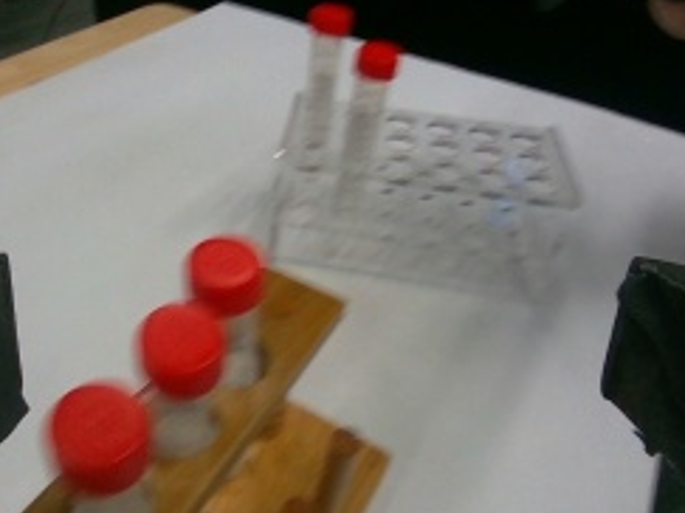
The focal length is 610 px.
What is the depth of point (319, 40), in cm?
33.2
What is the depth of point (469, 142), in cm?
34.7
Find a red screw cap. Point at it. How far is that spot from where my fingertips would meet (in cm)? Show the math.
Where the fingertips would meet: pixel (306, 298), depth ≈ 11.4 cm
Red screw cap: pixel (226, 266), depth ≈ 15.8 cm
Forward = object depth - fingertip depth = 15.8 - 11.4 = 4.4 cm
Right of the fingertips ≈ -1.7 cm
Down from the fingertips ≈ -0.5 cm
Distance = √(forward² + right² + down²) = √(4.4² + (-1.7)² + (-0.5)²) = 4.7 cm
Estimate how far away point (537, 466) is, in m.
0.268
